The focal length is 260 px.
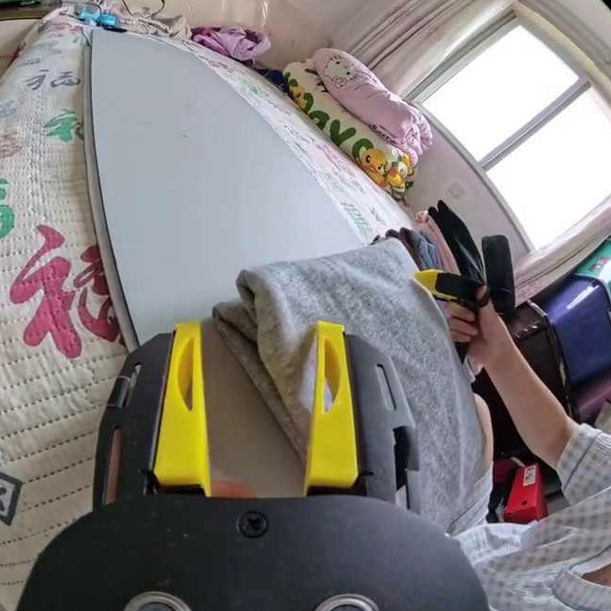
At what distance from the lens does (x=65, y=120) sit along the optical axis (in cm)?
18.5

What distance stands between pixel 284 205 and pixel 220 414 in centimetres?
28.9

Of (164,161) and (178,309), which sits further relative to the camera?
(164,161)

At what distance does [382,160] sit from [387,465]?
1364mm

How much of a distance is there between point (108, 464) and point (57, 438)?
8.4 cm

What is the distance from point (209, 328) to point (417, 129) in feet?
4.884

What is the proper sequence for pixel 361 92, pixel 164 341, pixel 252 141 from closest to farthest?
pixel 164 341 < pixel 252 141 < pixel 361 92

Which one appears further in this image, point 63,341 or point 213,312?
point 213,312

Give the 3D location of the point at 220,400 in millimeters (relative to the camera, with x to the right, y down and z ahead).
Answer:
(-50, 57, 146)

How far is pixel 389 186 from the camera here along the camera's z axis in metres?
1.358

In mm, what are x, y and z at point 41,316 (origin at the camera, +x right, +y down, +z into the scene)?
(-159, 5, 107)

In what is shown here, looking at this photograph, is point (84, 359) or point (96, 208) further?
point (96, 208)

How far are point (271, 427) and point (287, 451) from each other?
0.019m

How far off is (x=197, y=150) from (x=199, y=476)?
0.367 meters

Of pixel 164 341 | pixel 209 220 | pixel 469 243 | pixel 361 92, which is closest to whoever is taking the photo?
pixel 164 341

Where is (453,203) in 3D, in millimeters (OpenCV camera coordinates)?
(965, -647, 1510)

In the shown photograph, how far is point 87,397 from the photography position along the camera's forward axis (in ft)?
0.355

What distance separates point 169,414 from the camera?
6.8 cm

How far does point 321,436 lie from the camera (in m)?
0.071

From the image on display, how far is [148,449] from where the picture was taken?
0.057 metres

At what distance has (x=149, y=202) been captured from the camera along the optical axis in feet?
0.634

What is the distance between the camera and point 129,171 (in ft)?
0.645

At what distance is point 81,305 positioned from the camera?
0.129 metres
